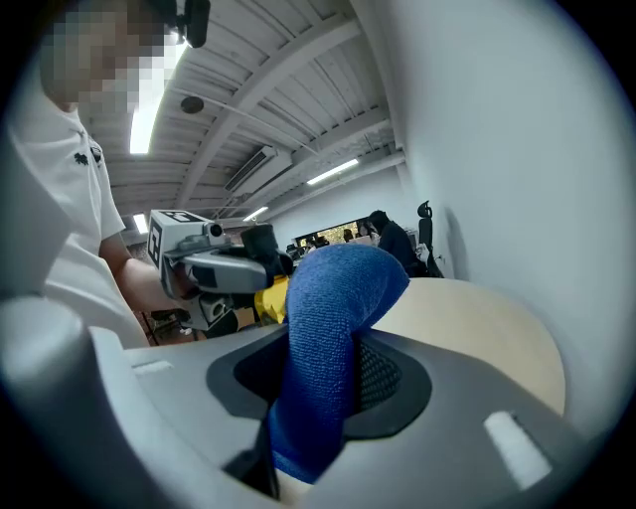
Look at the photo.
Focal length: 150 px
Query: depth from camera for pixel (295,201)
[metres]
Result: roughly 4.330 metres
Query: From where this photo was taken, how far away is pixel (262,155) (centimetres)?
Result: roughly 213.6 centimetres
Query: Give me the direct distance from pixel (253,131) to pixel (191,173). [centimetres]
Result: roughly 127.9 centimetres
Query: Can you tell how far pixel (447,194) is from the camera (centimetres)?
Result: roughly 108.6 centimetres
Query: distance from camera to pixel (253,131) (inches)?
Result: roughly 72.1 inches
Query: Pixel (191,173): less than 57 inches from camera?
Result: no
